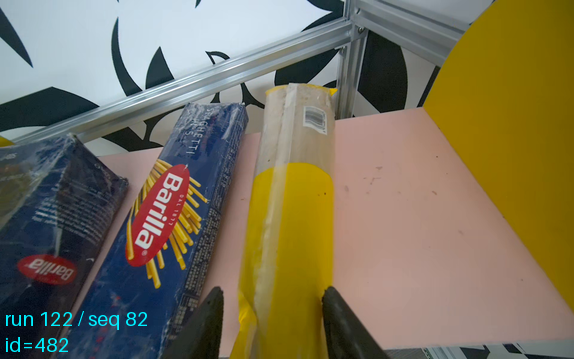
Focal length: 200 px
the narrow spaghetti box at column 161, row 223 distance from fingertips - 10.5 cm
